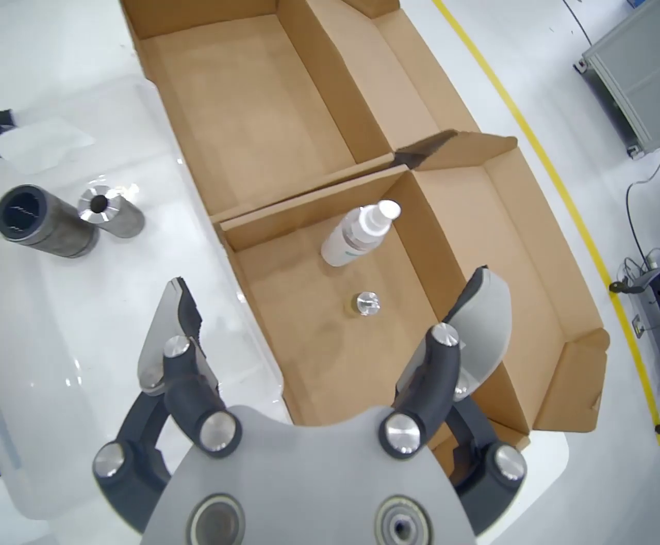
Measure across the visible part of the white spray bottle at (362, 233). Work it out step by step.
Real span ≈ 3.9 cm
Edge pixels: (343, 218), (378, 246)
Apparent span = √((378 - 343)² + (246 - 218)²) = 45 px
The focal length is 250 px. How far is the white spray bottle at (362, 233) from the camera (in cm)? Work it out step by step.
Depth = focal length × real span / apparent span = 250 × 3.9 / 45 = 21.7 cm
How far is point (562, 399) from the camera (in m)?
0.256
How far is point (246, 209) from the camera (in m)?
0.228
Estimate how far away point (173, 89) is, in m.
0.302
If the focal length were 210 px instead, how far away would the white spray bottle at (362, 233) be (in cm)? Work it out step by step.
Depth = focal length × real span / apparent span = 210 × 3.9 / 45 = 18.2 cm
